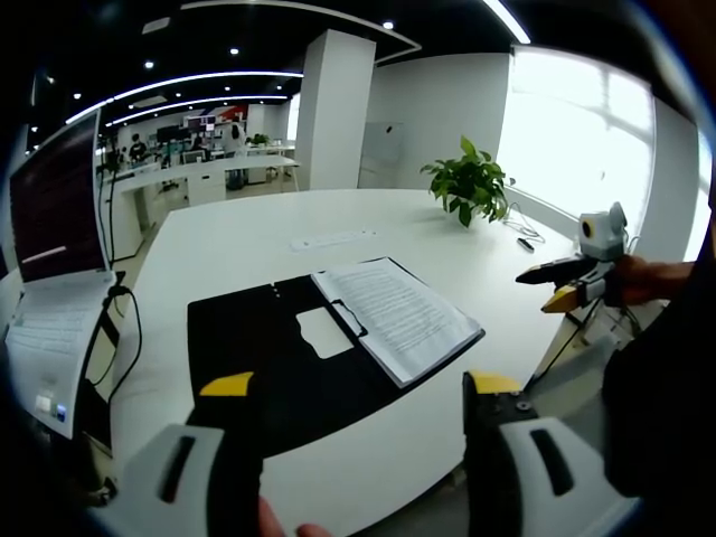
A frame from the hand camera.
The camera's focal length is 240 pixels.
- which one closer to camera, pixel (282, 163) or pixel (173, 188)? Answer in JSON.
- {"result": "pixel (282, 163)"}
- Depth check: which is nearer the camera, pixel (265, 335) or pixel (265, 83)? Answer in JSON.
- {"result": "pixel (265, 335)"}
- Estimate the distance from the camera to pixel (525, 297). Give it in feet. Answer in JSON.
- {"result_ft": 1.7}
- From the camera's viewpoint, is pixel (397, 205) closer in than pixel (229, 168)? Answer in JSON.
- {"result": true}
- Now find how far pixel (397, 205) is from pixel (265, 83). Give it in feet. Answer in JSON.
- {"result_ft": 22.8}
